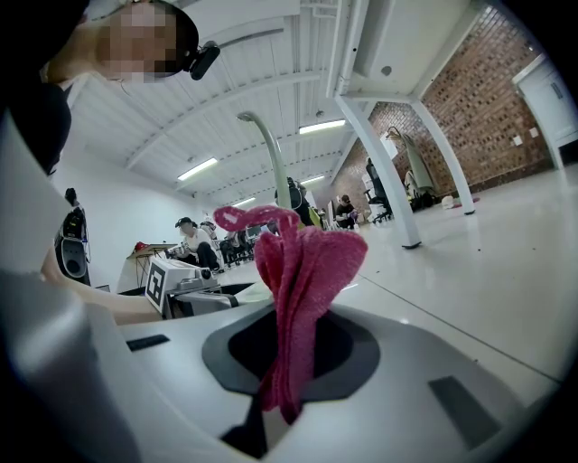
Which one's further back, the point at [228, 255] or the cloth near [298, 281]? The point at [228, 255].
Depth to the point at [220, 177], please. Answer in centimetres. 413.0 centimetres.
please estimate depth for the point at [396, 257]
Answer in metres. 0.363 metres.
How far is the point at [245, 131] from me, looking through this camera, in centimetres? 269.5 centimetres.
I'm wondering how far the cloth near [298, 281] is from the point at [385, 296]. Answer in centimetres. 23.5 centimetres.
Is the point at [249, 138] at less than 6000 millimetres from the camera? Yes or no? Yes.
